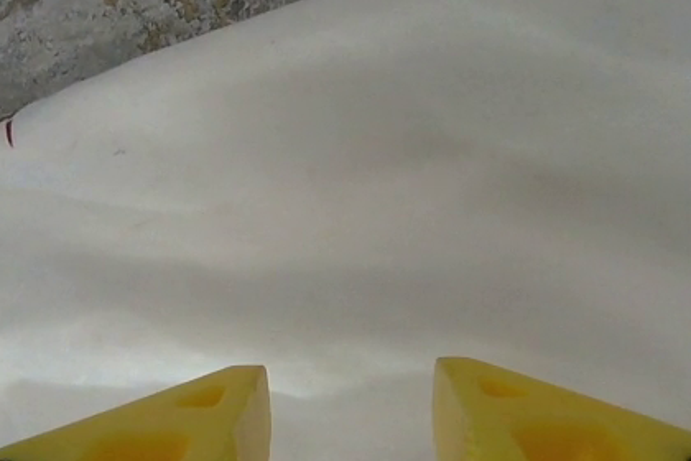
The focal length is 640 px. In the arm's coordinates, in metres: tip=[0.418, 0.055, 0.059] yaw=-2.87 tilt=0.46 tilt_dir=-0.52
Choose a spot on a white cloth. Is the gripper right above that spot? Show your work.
White cloth: at (563, 152)
Where the gripper would land: (417, 293)
Offset right in the picture ≈ 0.028 m
Offset up in the picture ≈ 0.031 m
Picture right, in the arm's axes = (cos(yaw), sin(yaw)) = (cos(-2.87), sin(-2.87)) = (-0.963, -0.268)
Picture up, in the arm's axes = (-sin(yaw), cos(yaw)) = (0.268, -0.963)
Move = offset right * picture right + offset up * picture up = 0.028 * (-0.963, -0.268) + 0.031 * (0.268, -0.963) = (-0.019, -0.037) m
New position = tip + move = (0.418, 0.055) + (-0.019, -0.037) = (0.399, 0.018) m
Length of the move = sqrt((-0.019)^2 + (-0.037)^2) = 0.042 m
Lined up (within 0.02 m)? 0.042 >= 0.02, so no
